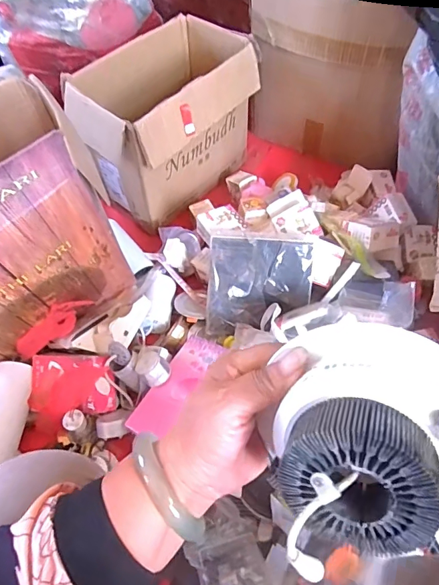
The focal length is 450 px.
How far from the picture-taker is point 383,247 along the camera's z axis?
92.3cm

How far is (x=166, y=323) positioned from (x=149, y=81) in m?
0.588

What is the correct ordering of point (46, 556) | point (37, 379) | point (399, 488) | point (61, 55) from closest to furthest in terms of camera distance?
point (399, 488)
point (46, 556)
point (37, 379)
point (61, 55)

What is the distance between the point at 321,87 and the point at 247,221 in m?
0.364

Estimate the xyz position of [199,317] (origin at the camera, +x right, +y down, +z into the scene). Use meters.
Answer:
(-0.041, 0.051, 0.900)

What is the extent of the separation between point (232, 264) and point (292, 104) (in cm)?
51.4

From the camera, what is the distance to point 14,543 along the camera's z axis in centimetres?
26.9

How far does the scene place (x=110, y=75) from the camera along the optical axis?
95.8 cm

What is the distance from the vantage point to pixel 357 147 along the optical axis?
109.8cm

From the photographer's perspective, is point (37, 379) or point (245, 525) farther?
point (37, 379)

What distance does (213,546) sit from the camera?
2.202 feet

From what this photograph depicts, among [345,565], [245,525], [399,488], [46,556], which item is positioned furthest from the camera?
[245,525]

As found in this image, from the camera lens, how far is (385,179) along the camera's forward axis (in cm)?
106.5

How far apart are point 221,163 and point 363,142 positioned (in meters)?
0.348

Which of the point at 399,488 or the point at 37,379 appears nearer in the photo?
the point at 399,488

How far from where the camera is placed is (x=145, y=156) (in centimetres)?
87.2

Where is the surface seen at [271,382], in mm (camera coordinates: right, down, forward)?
(30, 52, 260)

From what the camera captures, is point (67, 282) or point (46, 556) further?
point (67, 282)

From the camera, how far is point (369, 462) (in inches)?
9.04

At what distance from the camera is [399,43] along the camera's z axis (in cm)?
86.2

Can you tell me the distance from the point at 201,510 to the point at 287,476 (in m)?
0.094

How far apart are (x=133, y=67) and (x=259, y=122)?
14.64 inches

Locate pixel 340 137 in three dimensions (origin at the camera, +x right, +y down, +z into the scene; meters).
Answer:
(0.302, -0.385, 1.110)
